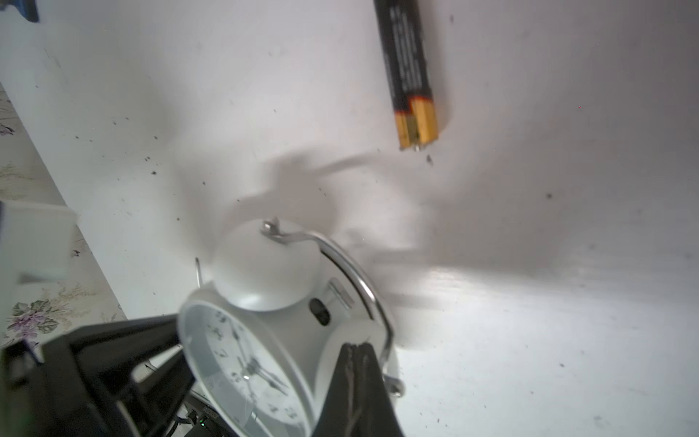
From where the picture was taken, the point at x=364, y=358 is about 8 cm away.
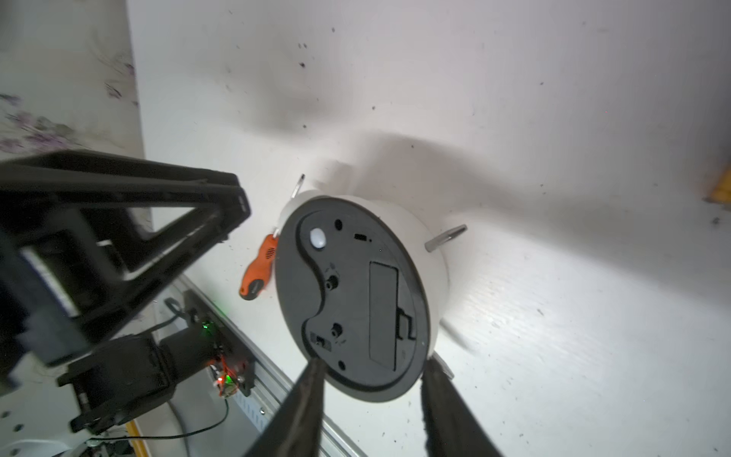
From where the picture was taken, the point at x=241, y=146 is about 28 cm away.
